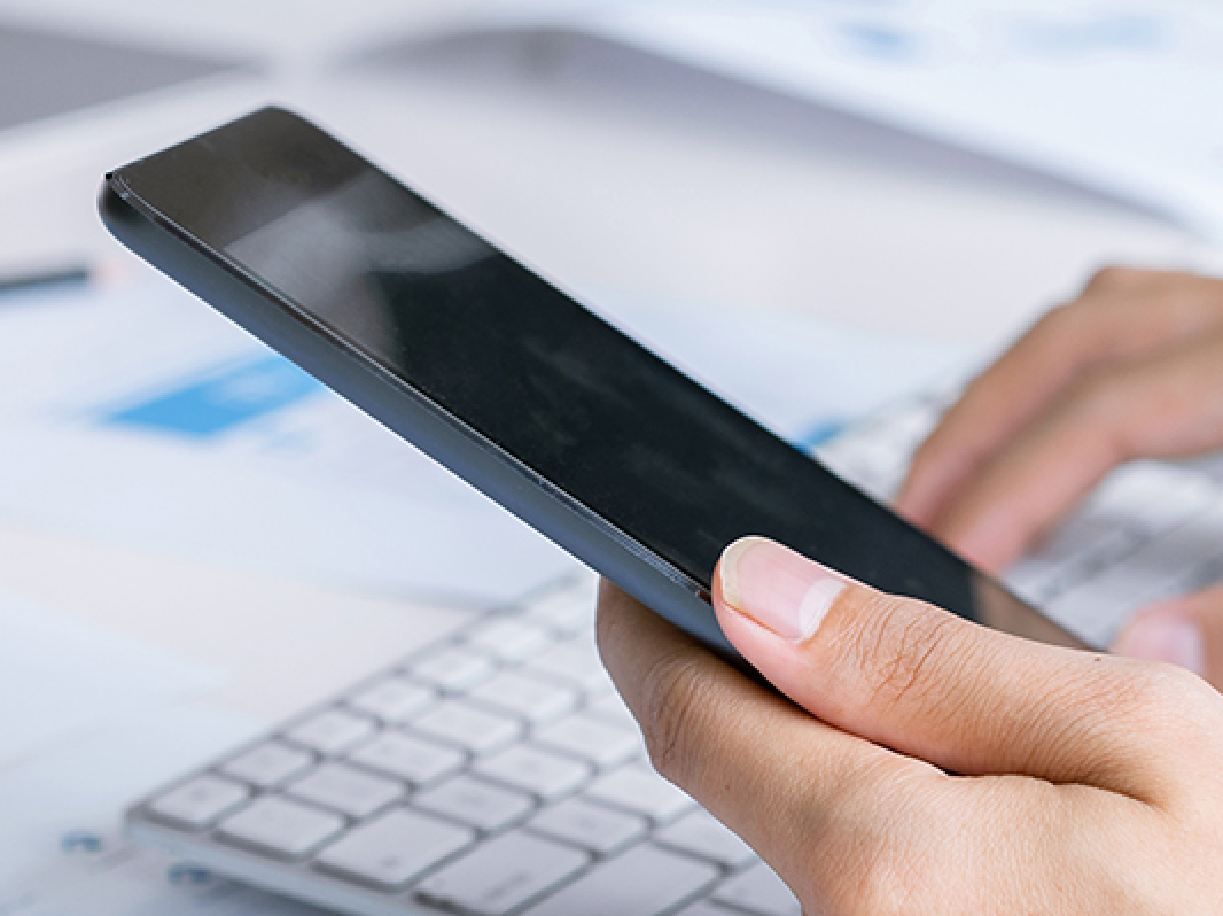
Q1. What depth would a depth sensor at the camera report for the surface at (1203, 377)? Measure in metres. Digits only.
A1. 0.532

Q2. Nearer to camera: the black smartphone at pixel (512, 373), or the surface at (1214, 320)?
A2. black smartphone at pixel (512, 373)

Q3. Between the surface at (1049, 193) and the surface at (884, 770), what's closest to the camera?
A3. surface at (884, 770)

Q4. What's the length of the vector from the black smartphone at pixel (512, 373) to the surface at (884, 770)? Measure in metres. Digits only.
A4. 0.062

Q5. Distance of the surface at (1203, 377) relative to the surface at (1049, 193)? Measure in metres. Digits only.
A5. 0.274

